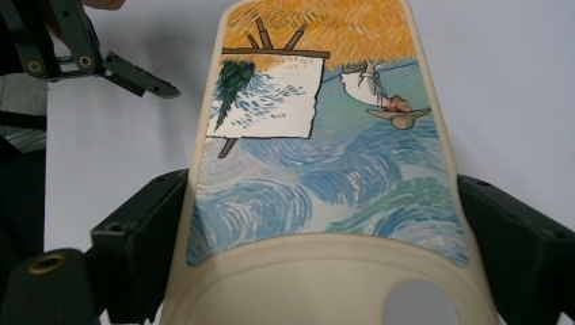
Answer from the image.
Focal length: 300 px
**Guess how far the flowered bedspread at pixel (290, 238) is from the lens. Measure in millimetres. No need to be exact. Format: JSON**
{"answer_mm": null}

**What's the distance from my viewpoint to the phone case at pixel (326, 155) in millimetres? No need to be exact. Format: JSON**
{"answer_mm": 92}

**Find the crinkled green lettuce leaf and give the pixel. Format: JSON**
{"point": null}

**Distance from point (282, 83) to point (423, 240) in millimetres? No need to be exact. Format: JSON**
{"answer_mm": 71}

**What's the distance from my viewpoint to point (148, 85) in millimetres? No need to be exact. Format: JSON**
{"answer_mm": 164}

